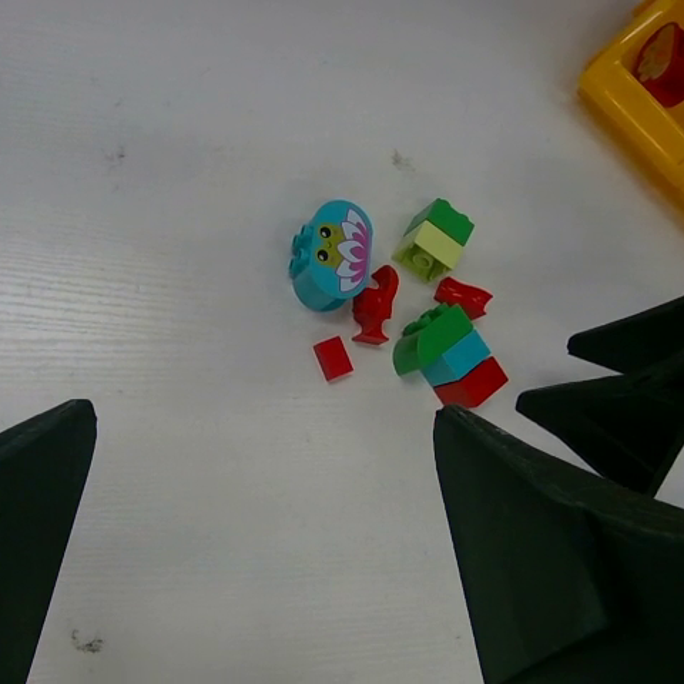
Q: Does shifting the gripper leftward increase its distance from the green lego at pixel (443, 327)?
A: yep
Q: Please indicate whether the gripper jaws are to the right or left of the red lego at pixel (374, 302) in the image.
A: left
